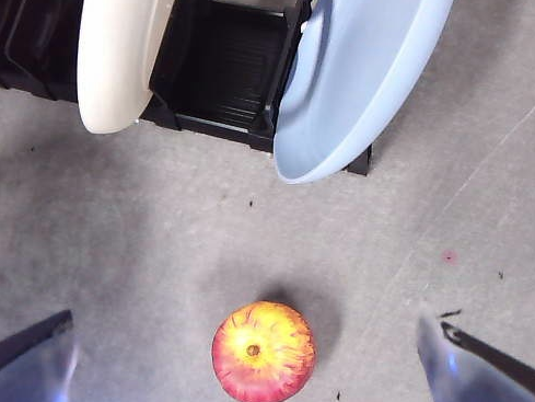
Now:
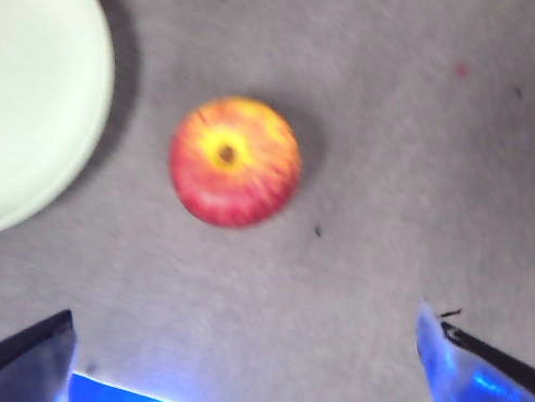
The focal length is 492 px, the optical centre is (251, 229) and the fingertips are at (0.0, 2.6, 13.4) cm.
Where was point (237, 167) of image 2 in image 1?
[260, 361]
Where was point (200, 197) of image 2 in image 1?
[234, 385]
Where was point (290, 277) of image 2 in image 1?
out of view
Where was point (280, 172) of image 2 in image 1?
[293, 366]
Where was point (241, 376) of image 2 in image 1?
out of view
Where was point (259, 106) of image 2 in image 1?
[278, 309]
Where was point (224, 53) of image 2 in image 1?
[254, 248]
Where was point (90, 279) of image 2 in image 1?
out of view
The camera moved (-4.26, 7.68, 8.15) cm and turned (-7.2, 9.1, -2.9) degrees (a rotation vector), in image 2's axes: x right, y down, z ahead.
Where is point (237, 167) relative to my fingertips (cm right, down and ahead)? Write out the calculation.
Match in image 1: (260, 361)
Lens distortion: small
With the camera's turn undone = (260, 361) rotated by (7.2, -9.1, 2.9) degrees = (177, 296)
Parallax in y = 296 - 167 = 129 px
Pixels from centre = 296 - 229 = 67 px
Depth = (focal length * move down - pixels from centre * move ahead) / parallax = (492 * 7.68 - 67 * 8.15) / 129 = (3778.56 - 546.05) / 129 = 3232.51 / 129 = 25.1 cm
Right of the camera = (x - centre x) * depth / focal length = (237 - 251) * 25.1 / 492 = -0.7 cm
Down from the camera = (y - centre y) * depth / focal length = (167 - 229) * 25.1 / 492 = -3.2 cm
From the fingertips = (right, down, depth) - fingertips = (-0.7, -3.2, 25.1) - (0.0, 2.6, 13.4) = (-0.7, -5.8, 11.7) cm
Is that point where the fingertips would close? no
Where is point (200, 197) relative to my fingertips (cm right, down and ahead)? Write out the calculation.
Match in image 1: (234, 385)
Lens distortion: small
With the camera's turn undone = (234, 385) rotated by (7.2, -9.1, 2.9) degrees = (150, 318)
Parallax in y = 318 - 197 = 121 px
Pixels from centre = 318 - 229 = 89 px
Depth = (focal length * move down - pixels from centre * move ahead) / parallax = (492 * 7.68 - 89 * 8.15) / 121 = (3778.56 - 725.35) / 121 = 3053.21 / 121 = 25.2 cm
Right of the camera = (x - centre x) * depth / focal length = (200 - 251) * 25.2 / 492 = -2.6 cm
Down from the camera = (y - centre y) * depth / focal length = (197 - 229) * 25.2 / 492 = -1.6 cm
From the fingertips = (right, down, depth) - fingertips = (-2.6, -1.6, 25.2) - (0.0, 2.6, 13.4) = (-2.6, -4.2, 11.8) cm
Is that point where the fingertips would close? no
